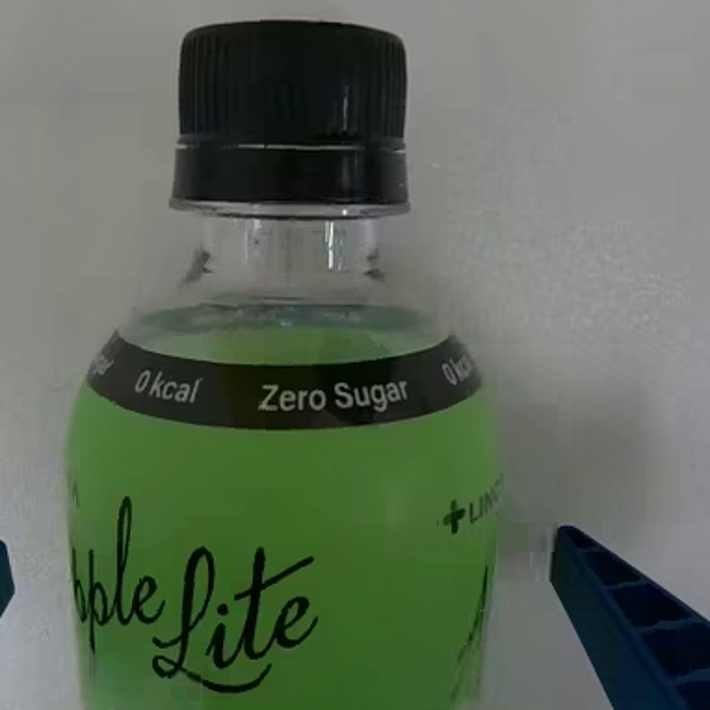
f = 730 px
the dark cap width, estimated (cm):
3
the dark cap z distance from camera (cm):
9
